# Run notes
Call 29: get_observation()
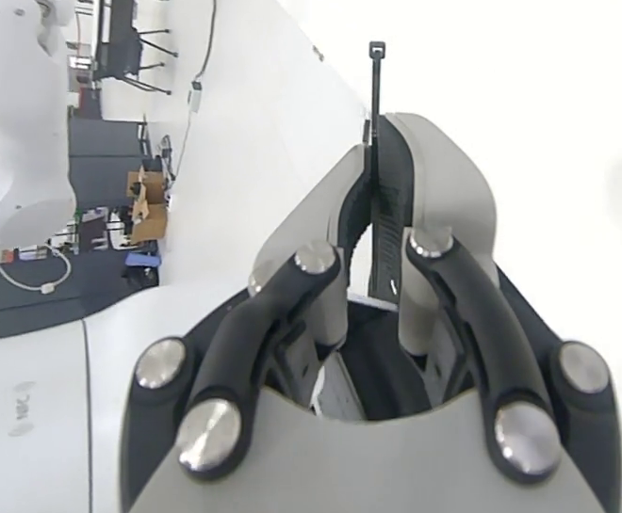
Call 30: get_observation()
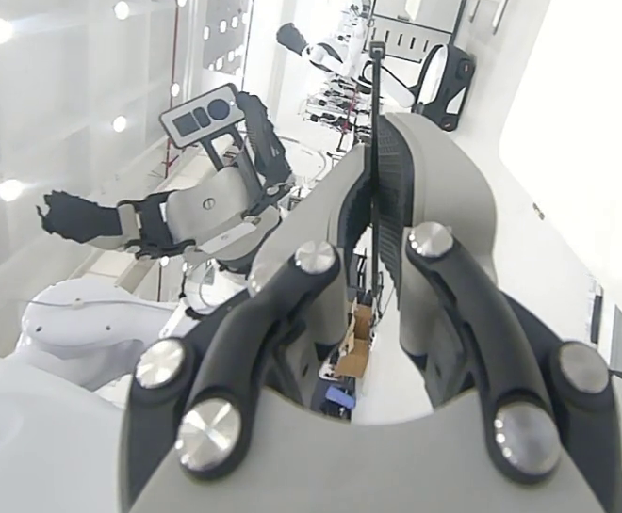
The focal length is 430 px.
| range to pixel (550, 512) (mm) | 59 |
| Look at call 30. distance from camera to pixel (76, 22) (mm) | 5319 |
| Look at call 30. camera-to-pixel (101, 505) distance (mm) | 435 |
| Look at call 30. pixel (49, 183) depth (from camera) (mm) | 6026 |
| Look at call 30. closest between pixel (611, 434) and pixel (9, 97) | pixel (611, 434) |
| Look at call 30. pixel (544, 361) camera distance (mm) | 76 |
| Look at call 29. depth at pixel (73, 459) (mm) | 382 |
